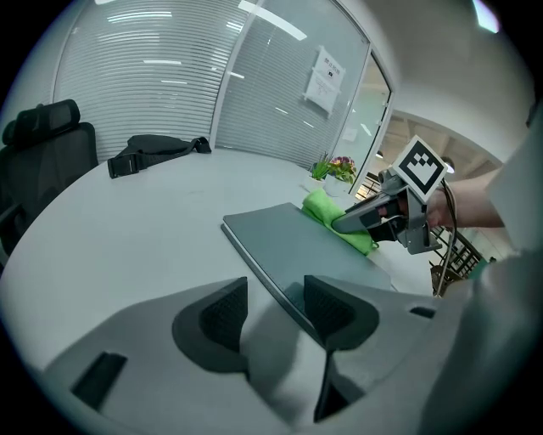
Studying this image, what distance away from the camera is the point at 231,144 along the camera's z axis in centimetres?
71.5

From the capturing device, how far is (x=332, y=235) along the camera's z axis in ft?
0.645

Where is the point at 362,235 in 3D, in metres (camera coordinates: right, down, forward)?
(0.147, 0.033, 0.185)

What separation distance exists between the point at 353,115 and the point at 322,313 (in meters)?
1.832

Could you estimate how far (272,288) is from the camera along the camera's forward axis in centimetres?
10.4

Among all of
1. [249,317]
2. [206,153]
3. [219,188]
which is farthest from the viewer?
[206,153]

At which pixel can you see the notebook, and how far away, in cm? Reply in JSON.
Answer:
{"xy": [297, 242], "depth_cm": 16.0}

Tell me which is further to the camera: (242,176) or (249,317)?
(242,176)

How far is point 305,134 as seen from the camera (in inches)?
35.68

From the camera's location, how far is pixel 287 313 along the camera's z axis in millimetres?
95

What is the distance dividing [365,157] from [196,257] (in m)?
2.281

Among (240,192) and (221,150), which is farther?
(221,150)

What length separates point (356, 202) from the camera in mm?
504

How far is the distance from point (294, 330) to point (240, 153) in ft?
2.584

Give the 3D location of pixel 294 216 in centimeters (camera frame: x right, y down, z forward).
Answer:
(3.6, 0.1, 21.4)

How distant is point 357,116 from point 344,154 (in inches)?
19.83

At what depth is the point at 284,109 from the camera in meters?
0.714

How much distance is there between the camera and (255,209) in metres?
0.222
